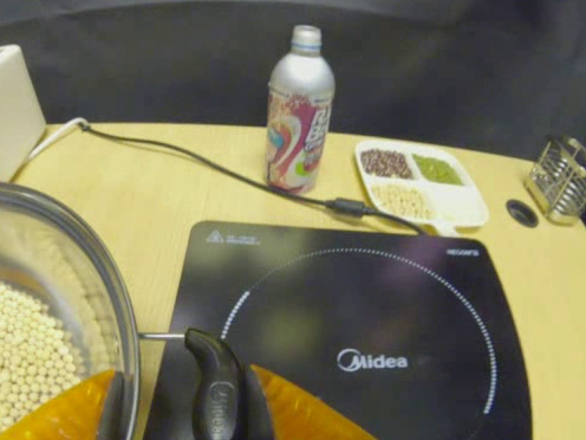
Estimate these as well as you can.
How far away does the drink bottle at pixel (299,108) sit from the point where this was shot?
36.5 cm

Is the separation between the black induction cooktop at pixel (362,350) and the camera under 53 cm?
yep

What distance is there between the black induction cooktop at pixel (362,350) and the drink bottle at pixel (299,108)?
25.3 cm

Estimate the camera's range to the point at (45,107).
57.7 cm

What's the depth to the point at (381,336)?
25.8 cm

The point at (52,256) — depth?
18.5 cm

